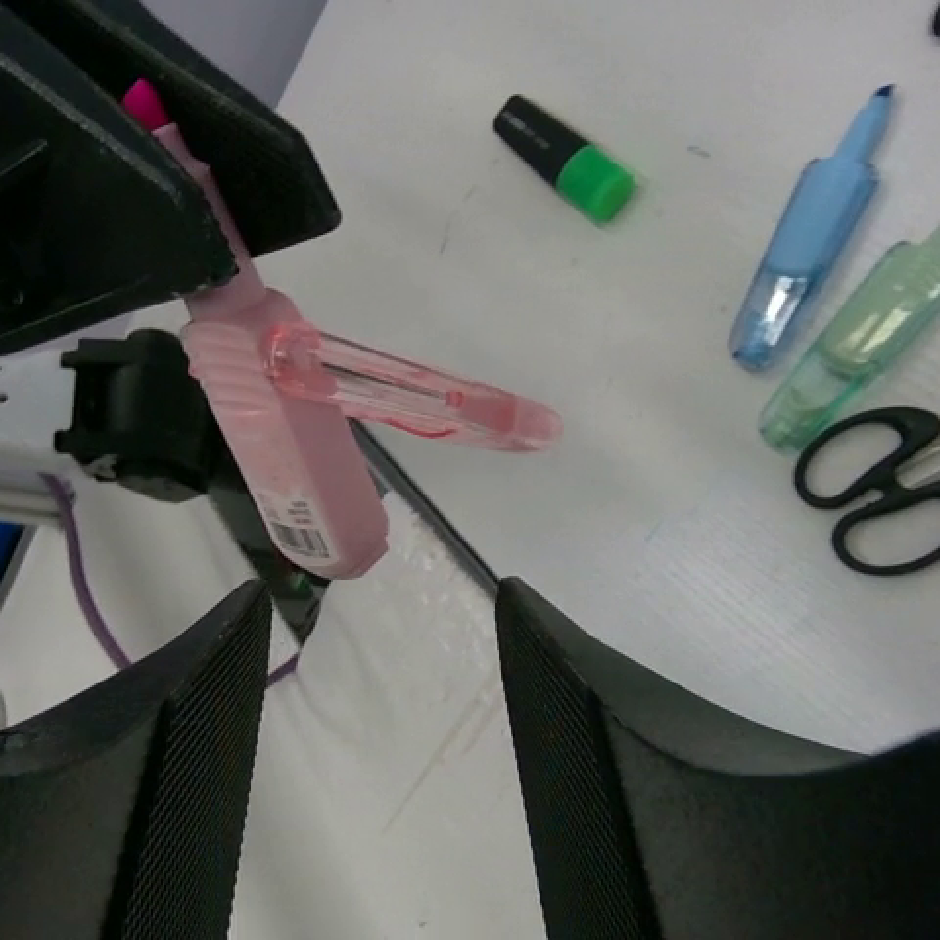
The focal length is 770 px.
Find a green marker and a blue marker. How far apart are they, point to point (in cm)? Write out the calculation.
Green marker: at (876, 314), depth: about 27.3 cm
Blue marker: at (817, 265), depth: about 29.1 cm
Gap in the image plane: about 2.5 cm
Depth gap = 29.1 - 27.3 = 1.8 cm
Total distance = sqrt(gap in the image plane^2 + depth gap^2) = sqrt(2.5^2 + 1.8^2) = 3.1 cm
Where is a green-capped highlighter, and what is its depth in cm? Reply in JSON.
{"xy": [563, 157], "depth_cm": 38.0}
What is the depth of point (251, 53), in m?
0.638
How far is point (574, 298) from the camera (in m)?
0.382
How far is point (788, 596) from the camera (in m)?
0.290
